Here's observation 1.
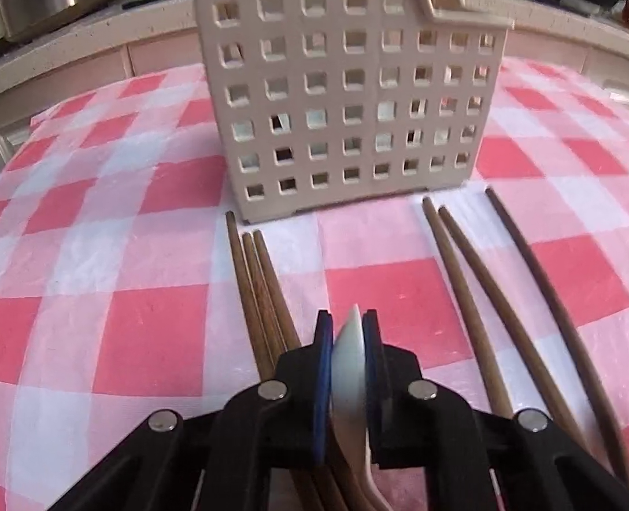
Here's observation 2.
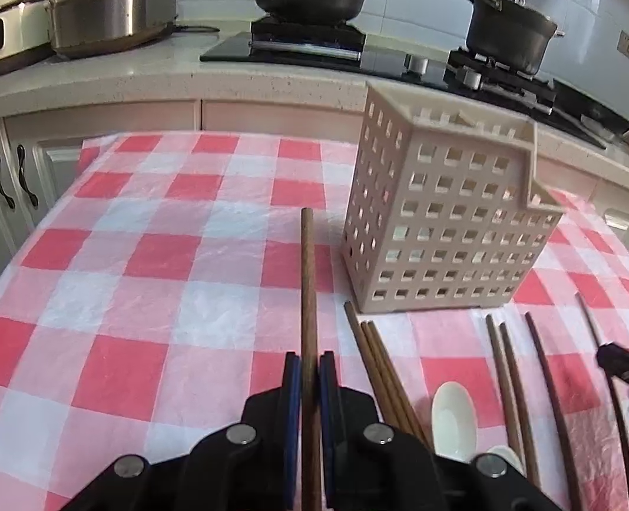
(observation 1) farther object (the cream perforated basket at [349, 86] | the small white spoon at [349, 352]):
The cream perforated basket.
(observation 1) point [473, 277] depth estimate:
16 cm.
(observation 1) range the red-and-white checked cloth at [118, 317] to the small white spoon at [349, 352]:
12 cm.
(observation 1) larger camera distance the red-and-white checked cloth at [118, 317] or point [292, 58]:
The red-and-white checked cloth at [118, 317].
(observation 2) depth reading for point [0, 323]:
20 cm.
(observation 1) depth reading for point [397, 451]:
7 cm.
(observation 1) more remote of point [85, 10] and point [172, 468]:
Point [85, 10].
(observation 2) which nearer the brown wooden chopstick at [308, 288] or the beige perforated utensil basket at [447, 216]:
The brown wooden chopstick.
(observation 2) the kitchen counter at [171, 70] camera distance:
43 cm.
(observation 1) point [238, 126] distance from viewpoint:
15 cm.
